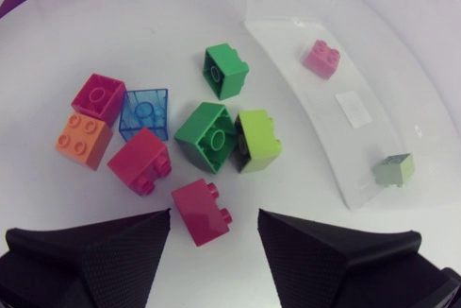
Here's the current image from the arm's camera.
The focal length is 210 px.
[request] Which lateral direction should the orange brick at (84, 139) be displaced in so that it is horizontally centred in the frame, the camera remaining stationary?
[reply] right
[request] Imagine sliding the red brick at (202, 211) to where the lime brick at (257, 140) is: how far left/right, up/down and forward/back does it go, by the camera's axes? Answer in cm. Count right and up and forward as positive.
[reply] (+3.2, +3.8, +1.7)
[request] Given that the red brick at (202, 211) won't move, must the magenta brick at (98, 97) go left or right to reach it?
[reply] right
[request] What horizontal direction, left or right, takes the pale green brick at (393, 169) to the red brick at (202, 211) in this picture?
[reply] left
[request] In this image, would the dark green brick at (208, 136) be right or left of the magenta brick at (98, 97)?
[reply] right
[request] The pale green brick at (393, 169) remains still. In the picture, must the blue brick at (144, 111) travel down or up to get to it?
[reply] down
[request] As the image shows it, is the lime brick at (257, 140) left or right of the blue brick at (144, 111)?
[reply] right
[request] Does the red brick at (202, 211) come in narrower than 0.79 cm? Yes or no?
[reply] no
